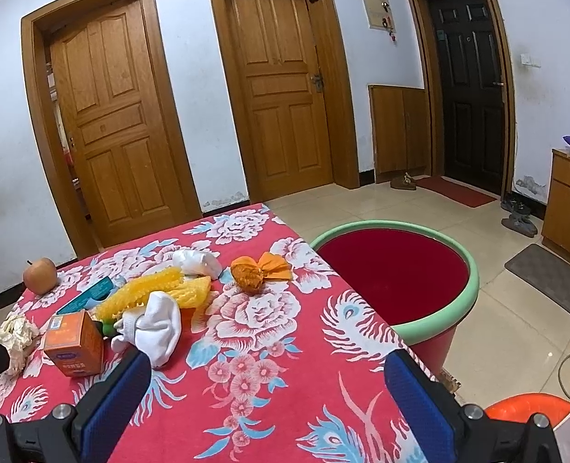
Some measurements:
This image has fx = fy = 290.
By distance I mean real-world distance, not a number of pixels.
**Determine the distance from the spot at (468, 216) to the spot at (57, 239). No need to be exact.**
2.8 m

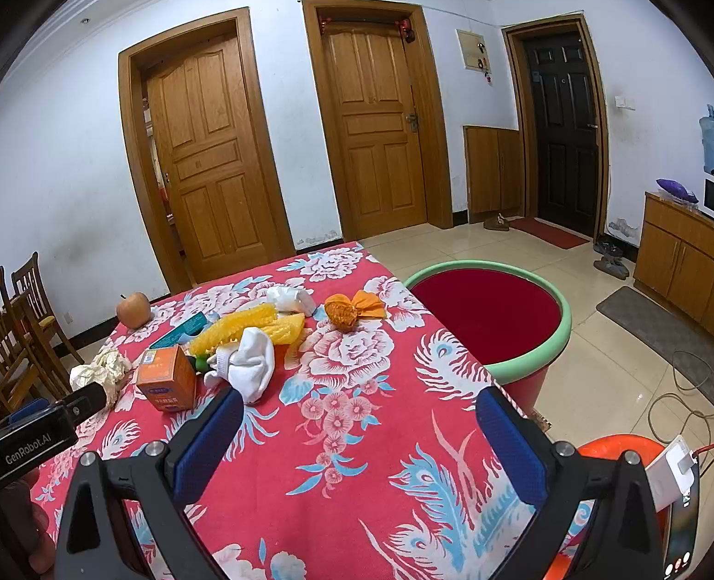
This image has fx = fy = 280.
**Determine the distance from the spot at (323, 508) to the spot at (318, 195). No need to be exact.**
1.9 m

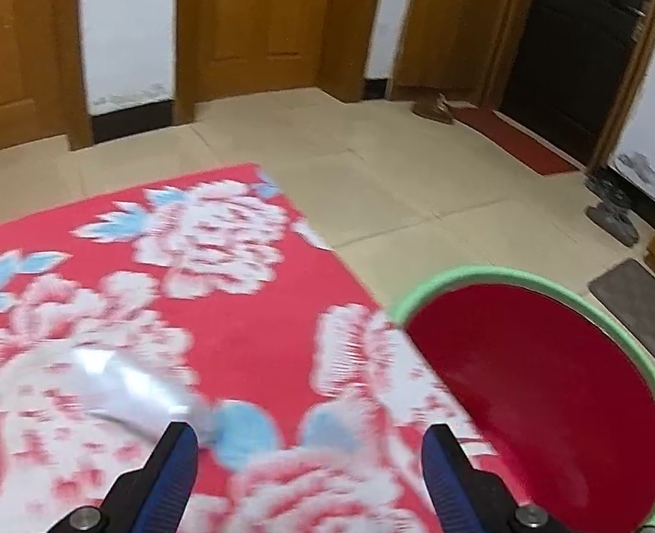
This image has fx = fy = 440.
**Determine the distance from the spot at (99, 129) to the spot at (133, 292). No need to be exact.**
1.6 m

